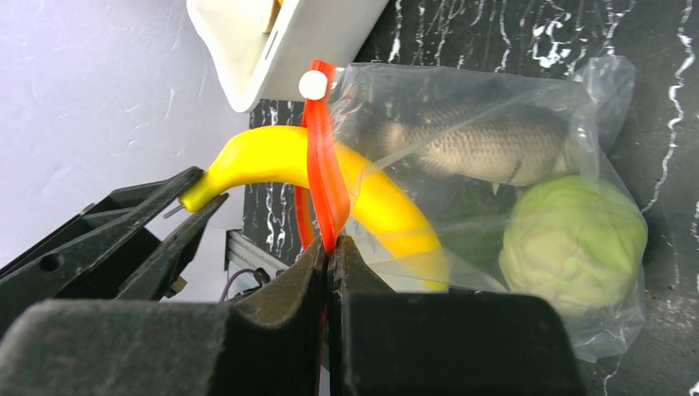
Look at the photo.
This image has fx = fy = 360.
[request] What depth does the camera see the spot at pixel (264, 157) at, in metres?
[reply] about 0.196 metres
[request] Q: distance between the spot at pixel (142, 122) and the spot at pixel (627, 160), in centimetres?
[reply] about 71.7 centimetres
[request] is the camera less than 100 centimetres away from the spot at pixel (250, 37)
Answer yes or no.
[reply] yes
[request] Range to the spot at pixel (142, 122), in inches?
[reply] about 25.7 inches
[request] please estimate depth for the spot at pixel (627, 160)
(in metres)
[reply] about 0.278 metres
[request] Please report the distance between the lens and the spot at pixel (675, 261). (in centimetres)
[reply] about 25.9 centimetres
